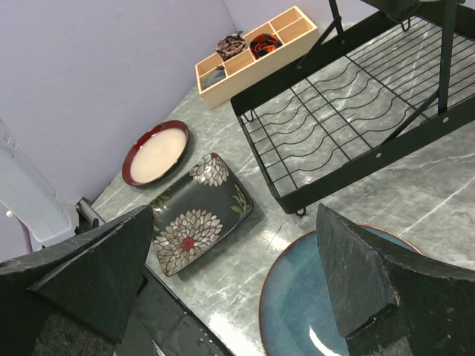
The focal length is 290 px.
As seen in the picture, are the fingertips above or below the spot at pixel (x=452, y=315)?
above
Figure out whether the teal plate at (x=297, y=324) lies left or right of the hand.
right
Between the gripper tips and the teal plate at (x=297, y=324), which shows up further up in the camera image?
the gripper tips
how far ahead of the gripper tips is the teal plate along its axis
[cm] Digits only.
0.8
